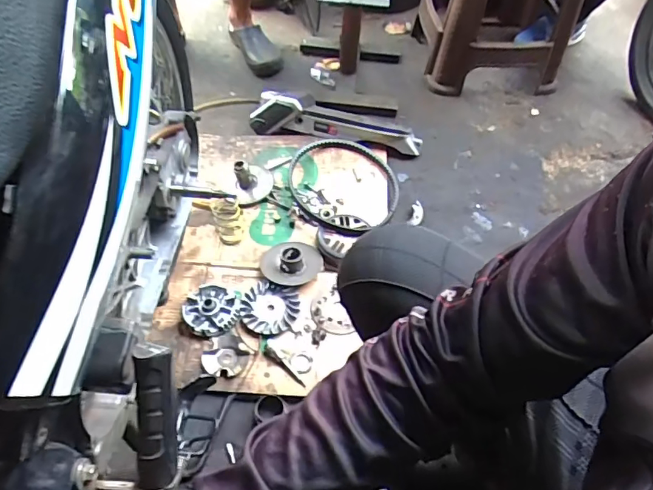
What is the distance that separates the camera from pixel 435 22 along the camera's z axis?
127.7 centimetres

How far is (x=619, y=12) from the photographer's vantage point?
142.3cm

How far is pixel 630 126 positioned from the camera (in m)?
1.220

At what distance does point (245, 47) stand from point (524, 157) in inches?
31.48

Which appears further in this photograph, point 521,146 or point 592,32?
point 592,32

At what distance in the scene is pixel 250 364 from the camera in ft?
2.706

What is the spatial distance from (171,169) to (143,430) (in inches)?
16.76

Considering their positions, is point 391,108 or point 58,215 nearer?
point 58,215

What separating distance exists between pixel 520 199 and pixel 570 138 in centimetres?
27.1

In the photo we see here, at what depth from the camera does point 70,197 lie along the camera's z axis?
0.832 feet

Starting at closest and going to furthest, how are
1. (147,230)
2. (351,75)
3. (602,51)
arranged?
(147,230) < (351,75) < (602,51)

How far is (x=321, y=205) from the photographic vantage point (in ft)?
3.344

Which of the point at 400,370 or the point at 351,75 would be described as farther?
the point at 351,75

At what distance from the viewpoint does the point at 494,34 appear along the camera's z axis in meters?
1.453

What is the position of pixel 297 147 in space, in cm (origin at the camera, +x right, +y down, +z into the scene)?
(-6.7, -22.7, 112.4)

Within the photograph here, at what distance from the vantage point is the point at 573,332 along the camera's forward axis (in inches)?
11.18

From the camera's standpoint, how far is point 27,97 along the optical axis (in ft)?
0.726

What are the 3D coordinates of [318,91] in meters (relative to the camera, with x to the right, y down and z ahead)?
(-0.019, -0.395, 1.235)

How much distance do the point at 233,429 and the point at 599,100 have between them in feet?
3.981

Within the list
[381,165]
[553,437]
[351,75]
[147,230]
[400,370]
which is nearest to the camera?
[400,370]

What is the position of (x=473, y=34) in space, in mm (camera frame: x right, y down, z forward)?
(356, -513, 1171)

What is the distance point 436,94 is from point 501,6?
0.374m

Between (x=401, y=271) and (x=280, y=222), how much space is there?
22.27 inches
